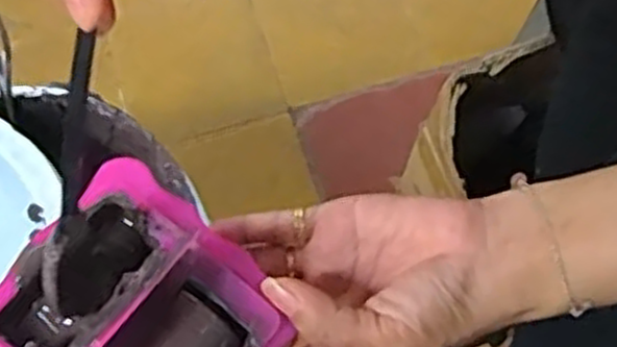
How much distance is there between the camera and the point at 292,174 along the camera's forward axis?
1.041 metres

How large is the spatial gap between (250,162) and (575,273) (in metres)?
0.736

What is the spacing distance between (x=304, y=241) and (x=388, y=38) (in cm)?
78.7

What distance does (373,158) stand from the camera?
3.467 ft

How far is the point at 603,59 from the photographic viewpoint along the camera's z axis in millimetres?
472

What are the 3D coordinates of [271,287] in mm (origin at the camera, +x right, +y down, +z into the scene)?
(-15, 46, 330)

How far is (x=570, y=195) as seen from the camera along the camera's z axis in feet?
1.116

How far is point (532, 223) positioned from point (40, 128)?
1.529 feet

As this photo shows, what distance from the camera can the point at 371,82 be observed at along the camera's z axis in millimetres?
1098

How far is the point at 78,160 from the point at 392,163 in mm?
478

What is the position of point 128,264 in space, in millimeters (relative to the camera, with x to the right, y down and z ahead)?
(-74, 38, 336)

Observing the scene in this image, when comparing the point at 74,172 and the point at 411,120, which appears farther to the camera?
the point at 411,120

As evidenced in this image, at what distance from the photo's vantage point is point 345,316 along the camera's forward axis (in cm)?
32.8

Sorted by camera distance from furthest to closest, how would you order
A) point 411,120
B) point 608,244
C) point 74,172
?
1. point 411,120
2. point 74,172
3. point 608,244

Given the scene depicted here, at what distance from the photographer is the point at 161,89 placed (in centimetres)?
105.5

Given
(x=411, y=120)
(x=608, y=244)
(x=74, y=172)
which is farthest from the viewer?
(x=411, y=120)

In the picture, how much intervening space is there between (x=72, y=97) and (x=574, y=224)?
0.463 metres

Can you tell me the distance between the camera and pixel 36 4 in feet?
3.698

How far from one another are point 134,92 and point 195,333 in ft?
2.527

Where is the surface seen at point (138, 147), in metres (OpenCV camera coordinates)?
(-0.144, -0.021, 0.692)

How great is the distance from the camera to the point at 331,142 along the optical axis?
106.0 centimetres
